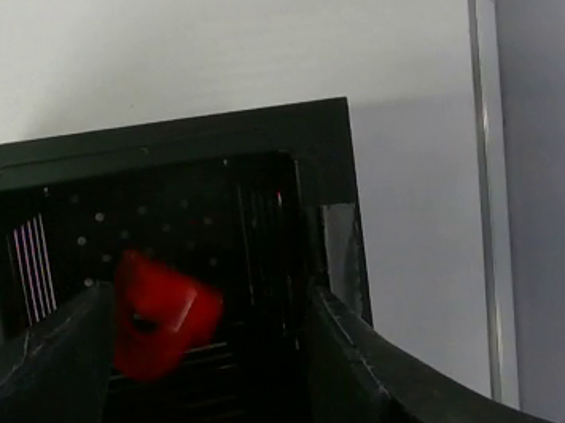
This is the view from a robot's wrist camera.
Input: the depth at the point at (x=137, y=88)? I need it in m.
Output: The camera is 0.270 m from the point at (x=137, y=88).
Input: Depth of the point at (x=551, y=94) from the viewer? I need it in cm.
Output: About 30.5 cm.
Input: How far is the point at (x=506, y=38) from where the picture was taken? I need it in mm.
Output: I'd say 330 mm.
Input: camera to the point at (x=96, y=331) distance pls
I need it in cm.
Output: I'd estimate 12.7 cm.
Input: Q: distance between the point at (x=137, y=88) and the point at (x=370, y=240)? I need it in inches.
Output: Somewhere around 5.1 in.
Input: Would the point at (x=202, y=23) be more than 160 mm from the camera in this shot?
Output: yes
